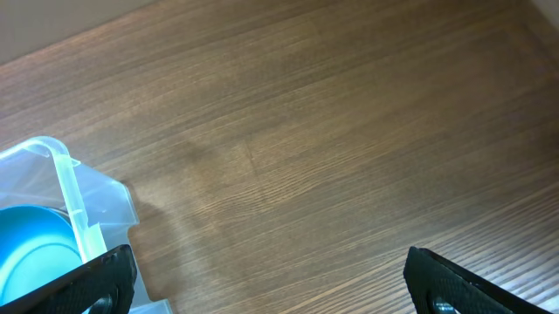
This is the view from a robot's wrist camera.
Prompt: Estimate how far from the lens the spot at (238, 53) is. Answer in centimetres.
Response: 43.6 centimetres

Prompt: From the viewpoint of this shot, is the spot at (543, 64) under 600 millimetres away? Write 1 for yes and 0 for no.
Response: 1

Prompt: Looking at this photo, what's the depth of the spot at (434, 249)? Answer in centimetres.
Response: 34.5 centimetres

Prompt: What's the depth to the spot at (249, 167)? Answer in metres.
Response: 0.387 metres

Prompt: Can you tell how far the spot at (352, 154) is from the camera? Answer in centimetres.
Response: 38.3 centimetres

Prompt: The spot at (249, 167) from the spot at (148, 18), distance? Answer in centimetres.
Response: 30.8 centimetres

